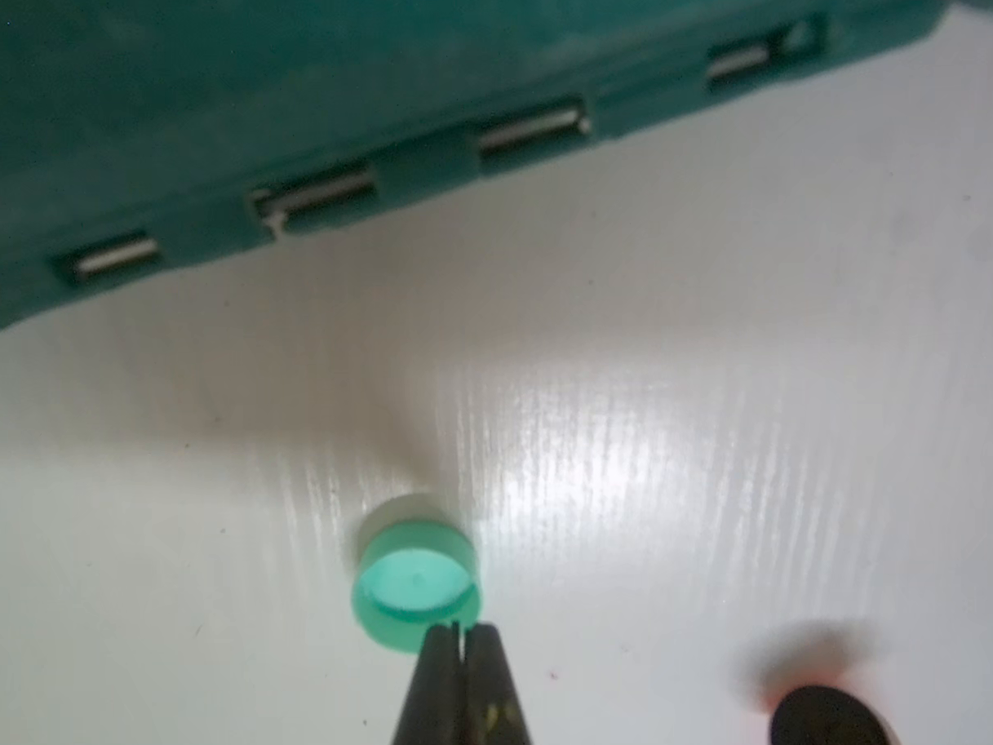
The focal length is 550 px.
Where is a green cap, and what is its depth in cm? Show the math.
Location: (413, 592)
Endpoints: (355, 613), (474, 553)
Apparent span = √((474 - 355)² + (613 - 553)²) = 133 px
Actual span ≈ 2.9 cm
Distance from the camera = focal length × actual span / apparent span = 550 × 2.9 / 133 = 12.0 cm
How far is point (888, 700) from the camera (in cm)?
13.3
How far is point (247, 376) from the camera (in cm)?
10.1
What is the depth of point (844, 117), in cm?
8.6
